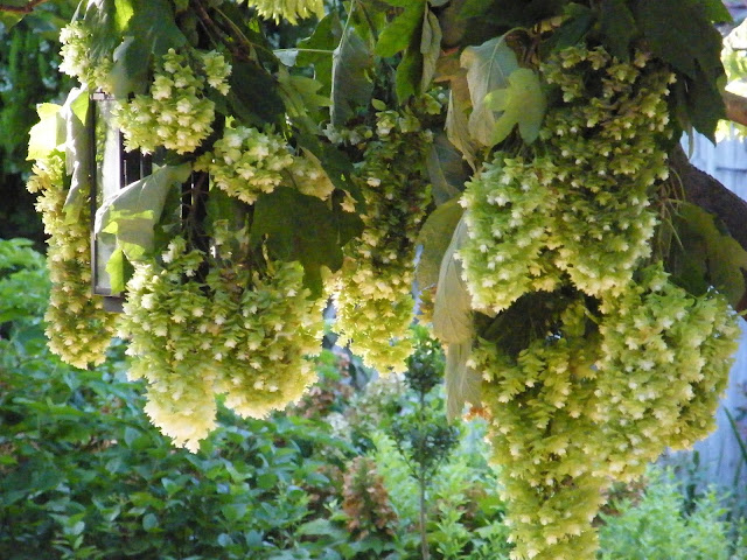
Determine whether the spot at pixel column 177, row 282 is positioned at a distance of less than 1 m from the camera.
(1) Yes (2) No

2

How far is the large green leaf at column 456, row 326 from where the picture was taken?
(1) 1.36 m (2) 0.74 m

1

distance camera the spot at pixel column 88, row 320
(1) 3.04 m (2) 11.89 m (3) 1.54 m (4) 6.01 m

3

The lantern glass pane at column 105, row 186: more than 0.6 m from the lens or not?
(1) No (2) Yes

2

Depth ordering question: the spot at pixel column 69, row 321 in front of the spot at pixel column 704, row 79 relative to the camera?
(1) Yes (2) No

2

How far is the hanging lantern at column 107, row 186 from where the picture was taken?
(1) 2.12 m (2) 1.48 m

2

